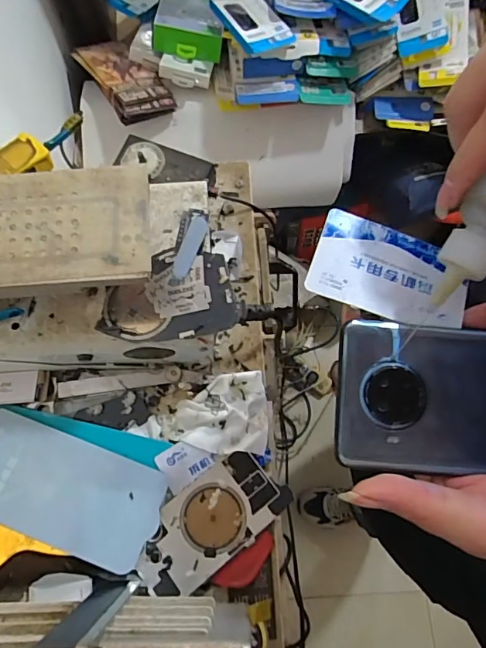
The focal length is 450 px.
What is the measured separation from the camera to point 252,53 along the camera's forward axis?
850 mm

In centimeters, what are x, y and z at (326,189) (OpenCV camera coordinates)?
(19.9, -31.8, 106.5)

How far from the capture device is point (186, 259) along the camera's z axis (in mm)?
341

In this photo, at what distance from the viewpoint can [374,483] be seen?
0.214 m

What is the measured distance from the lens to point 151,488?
1.183ft

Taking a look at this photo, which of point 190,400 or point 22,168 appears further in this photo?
point 22,168

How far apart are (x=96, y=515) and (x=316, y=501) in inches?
42.03

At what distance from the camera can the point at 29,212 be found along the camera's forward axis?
298 mm

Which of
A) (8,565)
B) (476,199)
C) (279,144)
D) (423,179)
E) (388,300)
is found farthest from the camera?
(423,179)

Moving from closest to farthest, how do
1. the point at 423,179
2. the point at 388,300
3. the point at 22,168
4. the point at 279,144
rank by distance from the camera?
the point at 388,300, the point at 22,168, the point at 279,144, the point at 423,179

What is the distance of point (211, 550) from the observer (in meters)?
0.359

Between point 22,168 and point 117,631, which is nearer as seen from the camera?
point 117,631

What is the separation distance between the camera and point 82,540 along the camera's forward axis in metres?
0.341

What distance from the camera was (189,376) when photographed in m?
0.393

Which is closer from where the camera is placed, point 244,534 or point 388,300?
point 388,300

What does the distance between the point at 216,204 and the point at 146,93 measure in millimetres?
609

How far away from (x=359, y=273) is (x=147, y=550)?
272 mm

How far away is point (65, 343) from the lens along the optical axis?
33.2 cm

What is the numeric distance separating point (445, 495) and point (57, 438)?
293mm

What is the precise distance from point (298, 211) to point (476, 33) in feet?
1.891

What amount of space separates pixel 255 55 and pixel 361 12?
226 millimetres

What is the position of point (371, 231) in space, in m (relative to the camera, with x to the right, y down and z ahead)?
(0.073, -0.052, 0.255)

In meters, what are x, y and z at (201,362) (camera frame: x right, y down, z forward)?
(-0.037, 0.034, 0.403)
